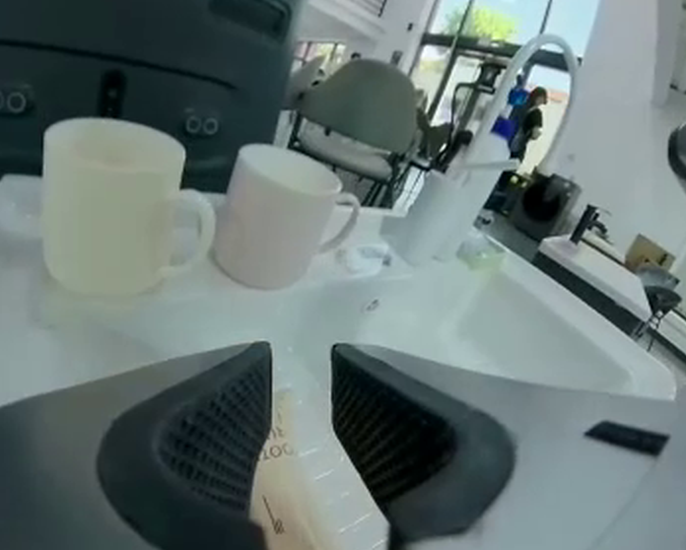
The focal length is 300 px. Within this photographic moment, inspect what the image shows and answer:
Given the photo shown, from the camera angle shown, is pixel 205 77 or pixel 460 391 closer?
pixel 460 391

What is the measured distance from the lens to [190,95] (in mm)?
284

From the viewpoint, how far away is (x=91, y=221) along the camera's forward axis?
0.122 metres

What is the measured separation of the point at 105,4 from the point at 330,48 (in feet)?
21.005

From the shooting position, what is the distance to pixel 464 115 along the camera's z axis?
1625 millimetres

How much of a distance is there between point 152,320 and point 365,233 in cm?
27.4

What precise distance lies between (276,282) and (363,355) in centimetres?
14.7

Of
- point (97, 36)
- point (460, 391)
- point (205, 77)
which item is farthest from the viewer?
point (205, 77)

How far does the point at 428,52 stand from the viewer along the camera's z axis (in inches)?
188.75

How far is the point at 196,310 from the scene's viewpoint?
7.58 inches

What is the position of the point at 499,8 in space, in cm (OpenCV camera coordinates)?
(300.4, -440.3, 368.0)

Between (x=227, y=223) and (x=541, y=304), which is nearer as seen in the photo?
(x=227, y=223)

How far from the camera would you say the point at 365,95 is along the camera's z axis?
86.2 cm

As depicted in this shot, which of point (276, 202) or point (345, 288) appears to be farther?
point (345, 288)

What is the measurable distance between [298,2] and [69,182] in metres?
0.400

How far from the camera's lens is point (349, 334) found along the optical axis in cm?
30.7

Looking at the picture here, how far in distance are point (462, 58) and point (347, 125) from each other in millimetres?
5375

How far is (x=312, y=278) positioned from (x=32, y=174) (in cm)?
33.1

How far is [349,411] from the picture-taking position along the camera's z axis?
11.0 centimetres

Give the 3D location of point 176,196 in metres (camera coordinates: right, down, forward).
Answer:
(-0.095, -0.042, 0.149)

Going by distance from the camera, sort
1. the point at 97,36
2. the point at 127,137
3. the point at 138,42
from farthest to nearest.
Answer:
the point at 138,42 → the point at 97,36 → the point at 127,137

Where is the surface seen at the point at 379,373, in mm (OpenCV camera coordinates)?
(11, 30, 94)

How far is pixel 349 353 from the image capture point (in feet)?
0.360
